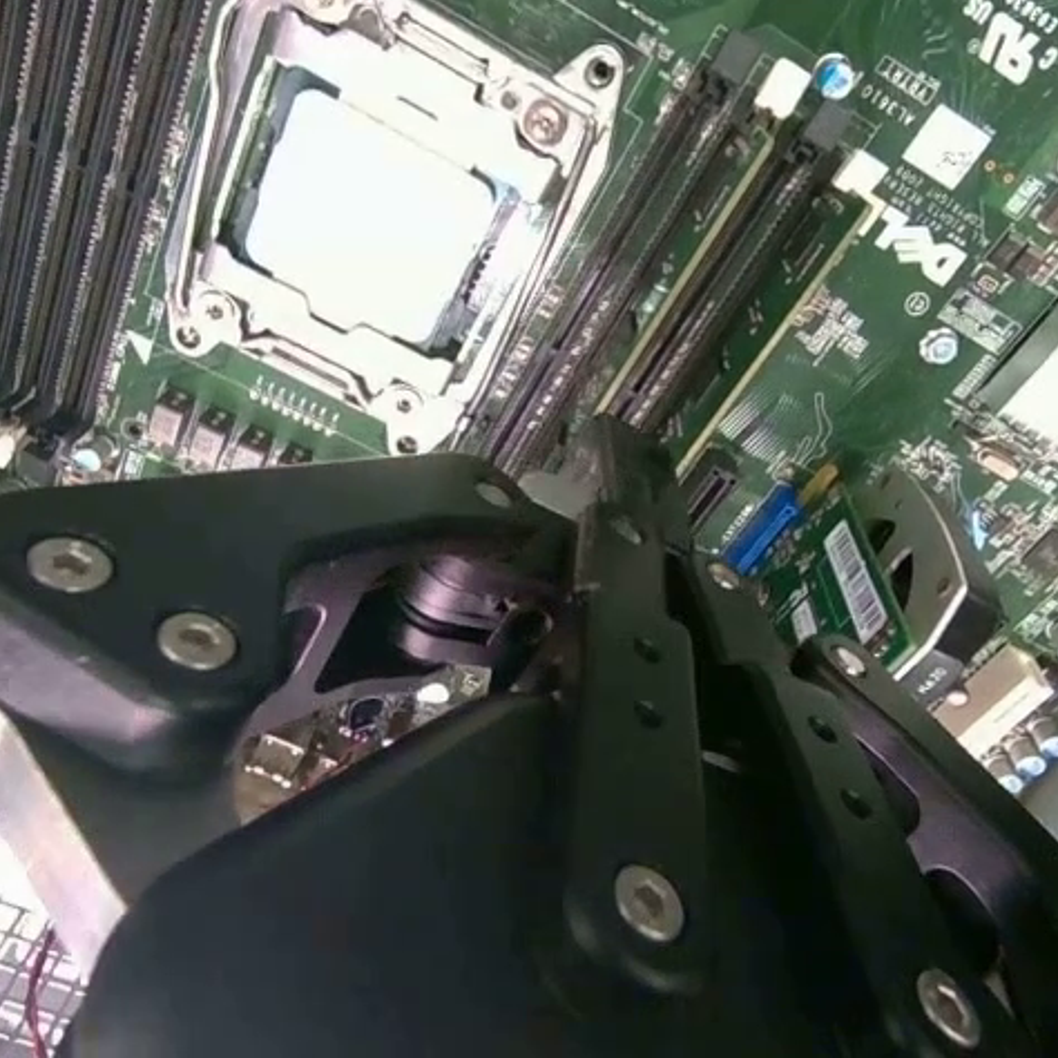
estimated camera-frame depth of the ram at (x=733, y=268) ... 18.5 cm
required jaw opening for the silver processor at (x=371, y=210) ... 4.5 cm
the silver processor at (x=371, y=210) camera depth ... 18.1 cm
